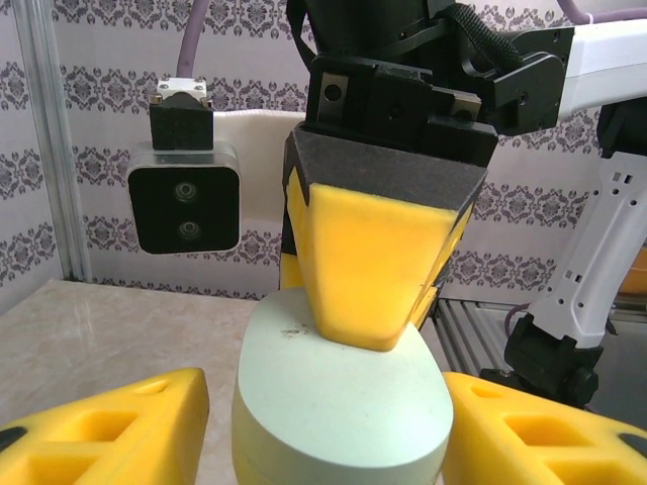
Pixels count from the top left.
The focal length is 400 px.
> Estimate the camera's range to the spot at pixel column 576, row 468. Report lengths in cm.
The spot at pixel column 576, row 468 sits about 5.9 centimetres away.
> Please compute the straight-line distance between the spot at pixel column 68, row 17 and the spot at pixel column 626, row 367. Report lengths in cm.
Looks like 104.6 centimetres.
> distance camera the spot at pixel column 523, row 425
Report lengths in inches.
Estimated at 2.8 inches.
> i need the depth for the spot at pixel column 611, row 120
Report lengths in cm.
Its depth is about 37.0 centimetres.
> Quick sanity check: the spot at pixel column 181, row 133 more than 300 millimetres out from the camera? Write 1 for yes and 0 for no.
0
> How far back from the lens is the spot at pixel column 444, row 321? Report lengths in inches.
28.2 inches from the camera.
